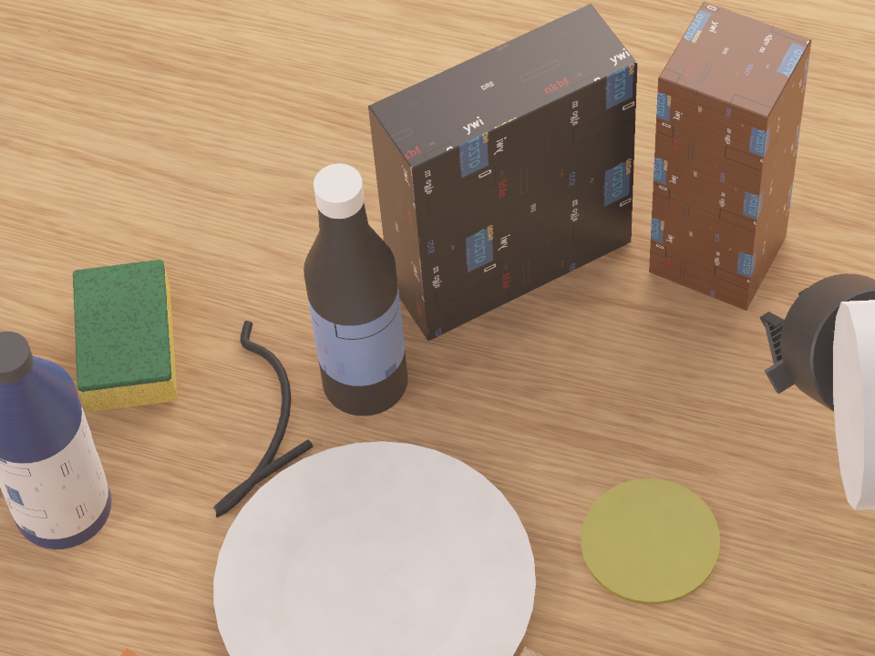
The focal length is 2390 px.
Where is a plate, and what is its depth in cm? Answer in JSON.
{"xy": [375, 559], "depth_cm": 158.5}
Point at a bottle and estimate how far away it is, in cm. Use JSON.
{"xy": [47, 451], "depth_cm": 150.2}
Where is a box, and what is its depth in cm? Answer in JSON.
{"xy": [507, 169], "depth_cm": 156.5}
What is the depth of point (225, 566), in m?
1.57
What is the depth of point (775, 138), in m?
1.54
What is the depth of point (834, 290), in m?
1.35
